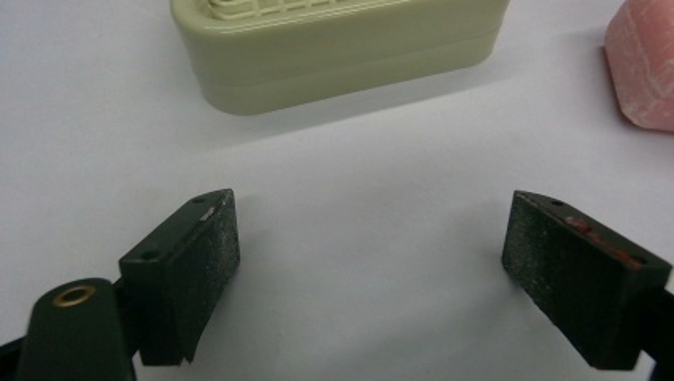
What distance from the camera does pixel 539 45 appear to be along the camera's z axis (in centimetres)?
14.5

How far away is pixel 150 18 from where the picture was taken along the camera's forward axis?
15.4cm

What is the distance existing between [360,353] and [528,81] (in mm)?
119

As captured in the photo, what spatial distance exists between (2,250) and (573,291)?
15.1 centimetres

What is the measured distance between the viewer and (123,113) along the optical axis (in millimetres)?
127

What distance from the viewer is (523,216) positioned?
0.267 ft

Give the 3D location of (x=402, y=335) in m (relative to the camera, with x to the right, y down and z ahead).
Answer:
(0.017, 0.038, 0.091)

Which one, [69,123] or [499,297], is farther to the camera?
[69,123]

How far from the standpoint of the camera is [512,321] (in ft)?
0.303

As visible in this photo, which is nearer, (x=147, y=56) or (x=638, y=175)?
(x=638, y=175)

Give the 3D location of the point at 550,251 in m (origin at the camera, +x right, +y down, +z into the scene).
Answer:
(0.046, 0.013, 0.073)

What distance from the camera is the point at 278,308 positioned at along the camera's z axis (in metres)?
0.094

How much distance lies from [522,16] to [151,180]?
0.551 ft

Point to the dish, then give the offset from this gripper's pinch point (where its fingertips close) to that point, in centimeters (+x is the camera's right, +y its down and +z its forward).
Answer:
[342, 51], offset (-0.8, -5.4, 0.2)

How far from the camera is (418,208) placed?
109mm

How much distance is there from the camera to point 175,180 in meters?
0.114

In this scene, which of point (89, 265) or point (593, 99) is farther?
point (593, 99)

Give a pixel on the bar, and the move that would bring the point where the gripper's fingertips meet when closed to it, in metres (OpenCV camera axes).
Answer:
[646, 67], offset (0.092, -0.048, -0.001)

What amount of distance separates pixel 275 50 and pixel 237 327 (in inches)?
3.27
